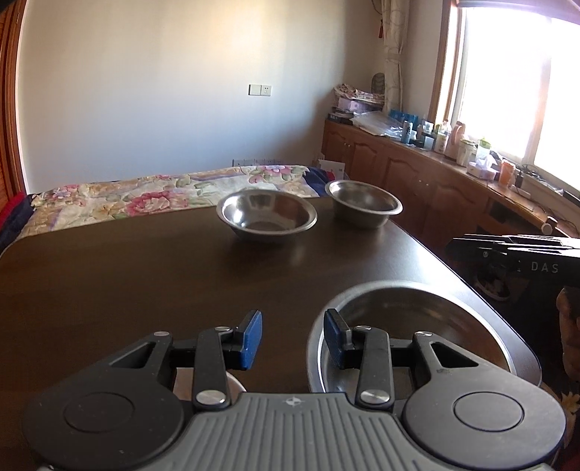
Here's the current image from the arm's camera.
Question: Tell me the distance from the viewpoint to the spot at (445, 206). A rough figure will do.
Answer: roughly 1.2 meters

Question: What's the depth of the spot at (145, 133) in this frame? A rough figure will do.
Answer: roughly 1.7 meters

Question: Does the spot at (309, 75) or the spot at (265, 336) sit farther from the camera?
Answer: the spot at (309, 75)

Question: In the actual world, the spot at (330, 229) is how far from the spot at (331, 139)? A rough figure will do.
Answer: roughly 1.9 meters

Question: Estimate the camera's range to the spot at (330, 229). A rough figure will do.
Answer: roughly 0.4 meters

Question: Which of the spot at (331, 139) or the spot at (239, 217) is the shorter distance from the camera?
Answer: the spot at (239, 217)

